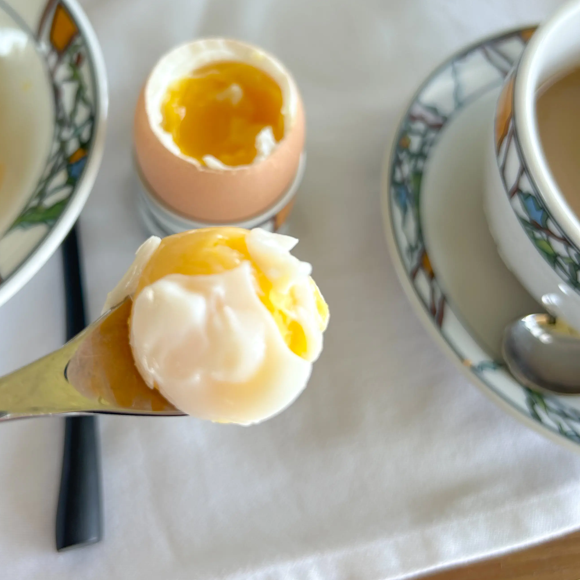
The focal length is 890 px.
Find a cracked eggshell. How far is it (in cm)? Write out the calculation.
Pixel: (203, 180)
Edges: (192, 41), (233, 221)
Size in the image = √((233 − 192)² + (221 − 41)²) = 185 px
Real size ≈ 5.1 cm
Depth = focal length × real size ÷ size in the image = 890 × 5.1 ÷ 185 = 24.5 cm
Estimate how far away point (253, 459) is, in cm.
24.7
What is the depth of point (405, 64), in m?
0.31
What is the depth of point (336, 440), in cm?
25.0
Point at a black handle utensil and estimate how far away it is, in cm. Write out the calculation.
Pixel: (77, 434)
Edges: (74, 226), (79, 545)
Size in the image = √((79 − 74)² + (545 − 226)²) = 319 px
Real size ≈ 8.5 cm
Depth = focal length × real size ÷ size in the image = 890 × 8.5 ÷ 319 = 23.7 cm
